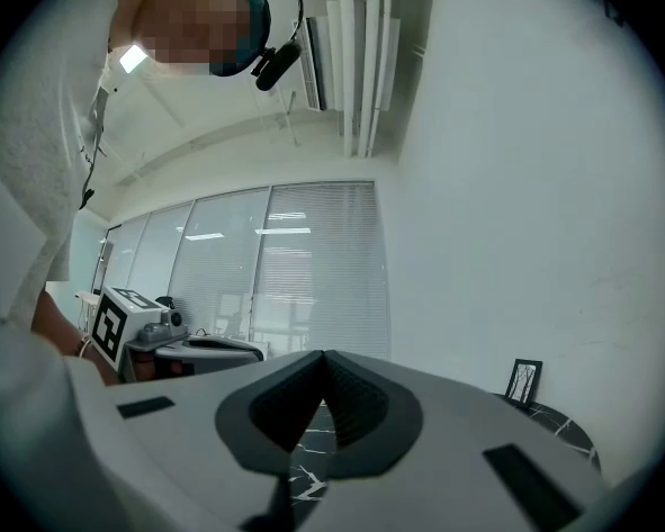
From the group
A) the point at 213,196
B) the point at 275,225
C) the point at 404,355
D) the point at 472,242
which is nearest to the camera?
the point at 472,242

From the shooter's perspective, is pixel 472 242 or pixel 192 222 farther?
pixel 192 222

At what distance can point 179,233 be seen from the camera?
5.126ft

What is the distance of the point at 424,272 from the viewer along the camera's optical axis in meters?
1.246

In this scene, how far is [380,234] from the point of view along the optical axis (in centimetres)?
142.1

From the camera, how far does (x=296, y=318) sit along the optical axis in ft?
4.107

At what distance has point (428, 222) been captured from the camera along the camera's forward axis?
3.831ft

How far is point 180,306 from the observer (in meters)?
1.303

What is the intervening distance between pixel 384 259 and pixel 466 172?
83.8cm

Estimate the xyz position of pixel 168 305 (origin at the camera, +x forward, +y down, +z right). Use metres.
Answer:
(1.206, 0.373, -1.571)

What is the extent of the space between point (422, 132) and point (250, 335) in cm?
210.1

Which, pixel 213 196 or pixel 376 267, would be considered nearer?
pixel 376 267

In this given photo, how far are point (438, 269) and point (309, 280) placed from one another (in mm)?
940

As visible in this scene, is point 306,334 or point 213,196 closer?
point 306,334

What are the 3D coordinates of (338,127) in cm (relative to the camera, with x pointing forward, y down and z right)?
(180.9, -174.7, 8.5)

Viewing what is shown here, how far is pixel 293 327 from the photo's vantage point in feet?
4.043

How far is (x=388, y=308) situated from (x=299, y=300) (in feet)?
2.253

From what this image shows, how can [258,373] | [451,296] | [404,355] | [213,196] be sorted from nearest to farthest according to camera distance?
[258,373], [451,296], [404,355], [213,196]

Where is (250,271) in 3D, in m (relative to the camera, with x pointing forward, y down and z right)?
(1.373, 0.047, -0.708)

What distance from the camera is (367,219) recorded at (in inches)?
57.77

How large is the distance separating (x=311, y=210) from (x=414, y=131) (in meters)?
1.167

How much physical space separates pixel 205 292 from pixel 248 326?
1.850 feet

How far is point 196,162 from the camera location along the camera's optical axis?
1.935 m
